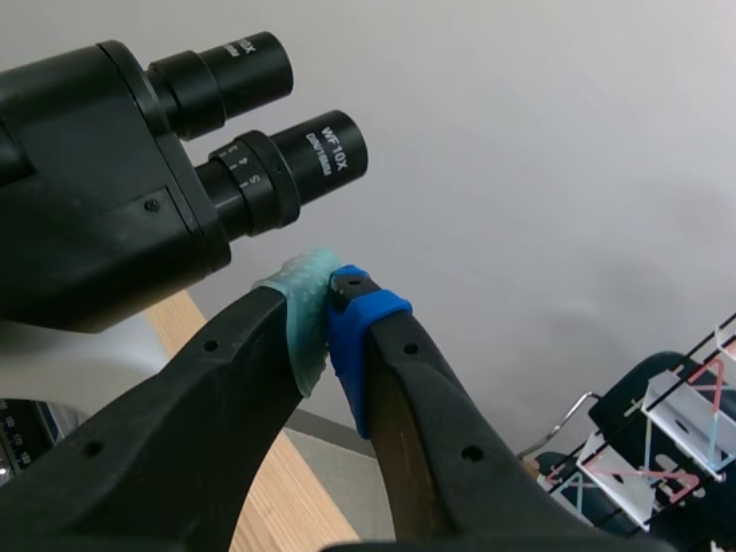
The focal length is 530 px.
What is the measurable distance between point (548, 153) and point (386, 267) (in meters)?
0.40

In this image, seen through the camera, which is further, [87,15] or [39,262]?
[87,15]

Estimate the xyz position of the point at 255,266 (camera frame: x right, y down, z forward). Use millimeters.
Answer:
(-237, -20, 1110)

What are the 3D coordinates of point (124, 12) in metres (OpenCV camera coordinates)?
(-0.382, -0.414, 0.816)

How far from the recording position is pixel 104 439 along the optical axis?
0.217 ft

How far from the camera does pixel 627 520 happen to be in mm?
1047

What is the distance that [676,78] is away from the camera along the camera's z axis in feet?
2.93

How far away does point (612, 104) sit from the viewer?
3.016 ft

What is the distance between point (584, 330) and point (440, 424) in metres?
1.28

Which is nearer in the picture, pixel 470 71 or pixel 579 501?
pixel 470 71

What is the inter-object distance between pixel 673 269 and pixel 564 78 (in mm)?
534

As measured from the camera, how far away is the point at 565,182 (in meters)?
1.01

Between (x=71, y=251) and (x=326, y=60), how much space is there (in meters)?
0.80

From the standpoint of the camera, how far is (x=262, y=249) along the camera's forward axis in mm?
1083

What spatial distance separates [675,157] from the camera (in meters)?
0.98

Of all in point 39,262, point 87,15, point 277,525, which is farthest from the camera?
point 87,15

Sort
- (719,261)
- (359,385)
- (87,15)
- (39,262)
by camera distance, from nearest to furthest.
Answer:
1. (359,385)
2. (39,262)
3. (87,15)
4. (719,261)

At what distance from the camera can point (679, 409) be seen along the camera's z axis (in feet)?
3.16

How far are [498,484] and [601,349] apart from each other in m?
1.36

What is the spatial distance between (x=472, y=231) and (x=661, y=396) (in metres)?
0.48

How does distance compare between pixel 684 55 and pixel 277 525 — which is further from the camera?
pixel 684 55

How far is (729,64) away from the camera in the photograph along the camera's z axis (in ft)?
2.89

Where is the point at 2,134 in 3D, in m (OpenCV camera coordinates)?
(-0.096, -0.037, 0.136)
